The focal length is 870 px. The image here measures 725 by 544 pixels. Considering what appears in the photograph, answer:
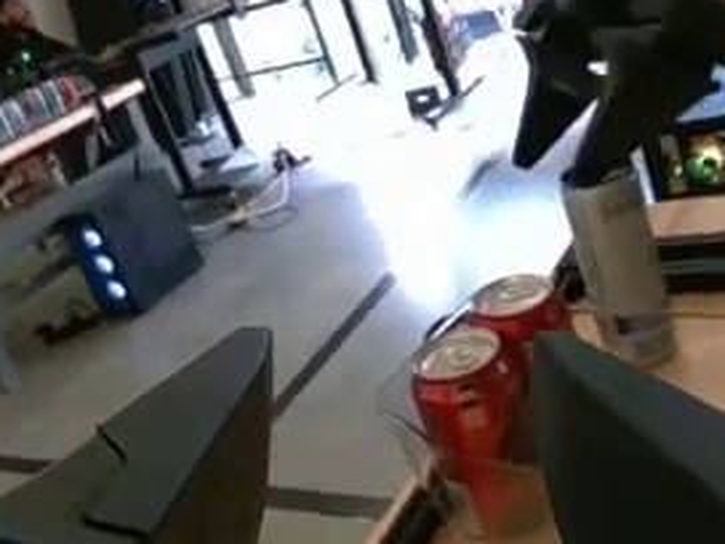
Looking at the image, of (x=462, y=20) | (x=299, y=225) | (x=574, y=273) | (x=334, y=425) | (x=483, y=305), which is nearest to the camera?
(x=483, y=305)

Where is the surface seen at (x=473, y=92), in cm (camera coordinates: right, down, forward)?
(63.7, -105.1, 500.7)

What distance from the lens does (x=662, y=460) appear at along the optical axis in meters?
0.074

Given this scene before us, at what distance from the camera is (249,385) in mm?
88

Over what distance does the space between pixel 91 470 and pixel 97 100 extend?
12.621 feet

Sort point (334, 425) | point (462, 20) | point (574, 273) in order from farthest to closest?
point (462, 20) > point (334, 425) > point (574, 273)

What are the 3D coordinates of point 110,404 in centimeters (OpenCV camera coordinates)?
(-85.9, 44.6, 292.8)

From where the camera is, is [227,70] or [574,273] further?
[227,70]

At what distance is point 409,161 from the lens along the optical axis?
431.0 centimetres

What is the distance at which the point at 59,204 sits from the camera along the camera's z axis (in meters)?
3.475

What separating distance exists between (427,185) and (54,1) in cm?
269.9

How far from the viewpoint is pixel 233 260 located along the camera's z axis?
3809 mm

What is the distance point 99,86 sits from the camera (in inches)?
151.65

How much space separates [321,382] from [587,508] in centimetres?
252.2

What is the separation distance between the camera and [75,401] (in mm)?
3015

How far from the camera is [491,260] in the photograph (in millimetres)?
2960

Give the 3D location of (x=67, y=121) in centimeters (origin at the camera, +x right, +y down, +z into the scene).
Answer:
(-123.4, -63.0, 352.7)

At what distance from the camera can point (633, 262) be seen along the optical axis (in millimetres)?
635

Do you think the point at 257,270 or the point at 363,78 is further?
the point at 363,78

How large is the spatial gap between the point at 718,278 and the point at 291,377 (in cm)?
202.1

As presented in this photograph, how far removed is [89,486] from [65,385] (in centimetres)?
333.7

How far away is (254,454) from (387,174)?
4.160 meters

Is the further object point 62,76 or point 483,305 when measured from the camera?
point 62,76
